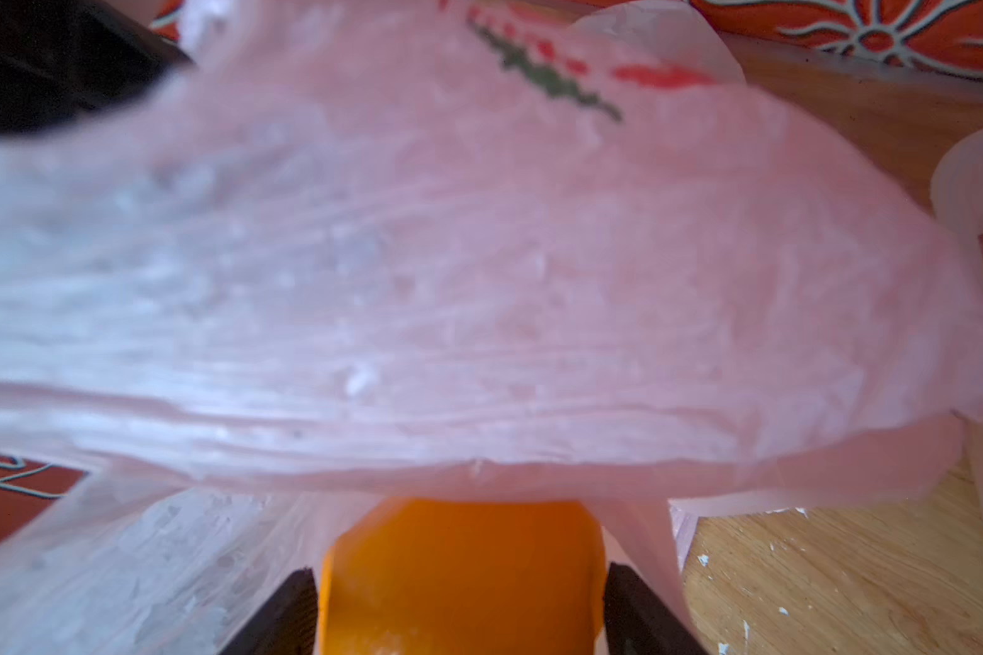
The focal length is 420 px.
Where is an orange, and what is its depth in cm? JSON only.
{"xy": [460, 630], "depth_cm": 8.1}
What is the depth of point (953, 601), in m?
0.26
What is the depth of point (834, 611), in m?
0.27
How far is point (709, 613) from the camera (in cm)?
29.7
